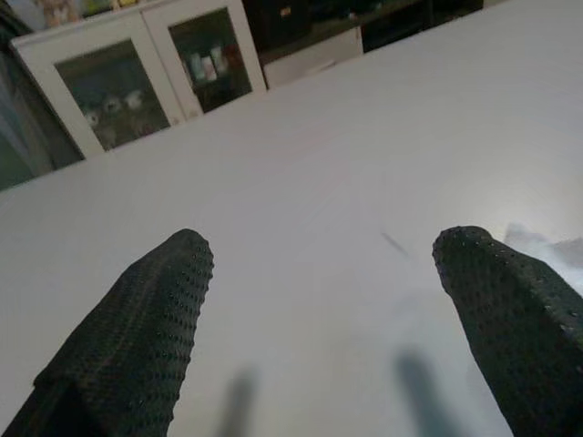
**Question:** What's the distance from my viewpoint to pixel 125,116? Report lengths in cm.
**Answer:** 102.5

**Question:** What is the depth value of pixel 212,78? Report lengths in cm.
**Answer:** 112.7

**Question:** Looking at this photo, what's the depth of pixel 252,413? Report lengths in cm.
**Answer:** 16.8

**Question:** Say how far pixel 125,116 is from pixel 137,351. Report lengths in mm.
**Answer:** 1103

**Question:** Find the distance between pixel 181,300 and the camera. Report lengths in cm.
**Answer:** 8.1

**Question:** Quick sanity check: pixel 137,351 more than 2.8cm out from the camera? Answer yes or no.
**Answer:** yes

